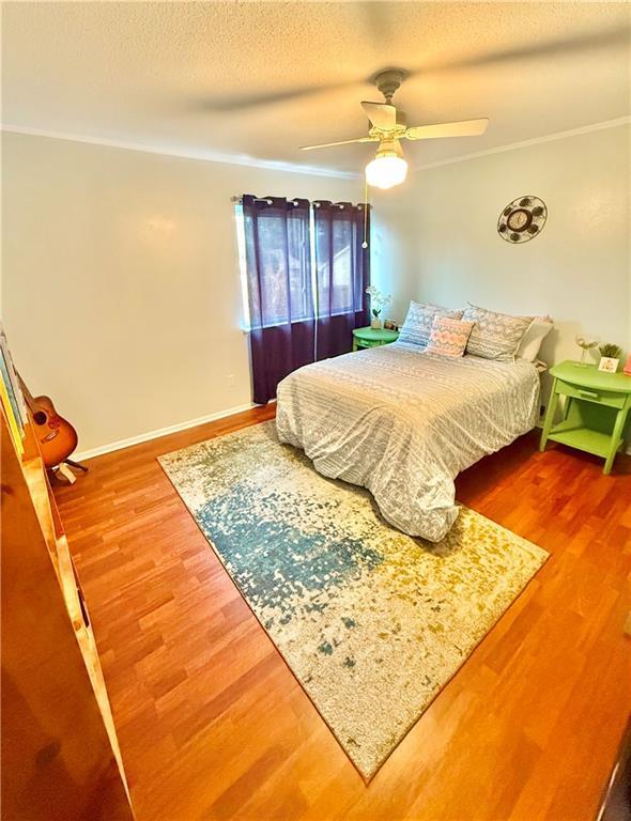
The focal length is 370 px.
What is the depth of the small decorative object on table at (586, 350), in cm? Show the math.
Edges: (582, 336), (582, 364)
Actual size ≈ 21.3 cm
Apparent size = 364 − 336 = 28 px
Distance from the camera = focal length × actual size / apparent size = 370 × 21.3 / 28 = 281.5 cm
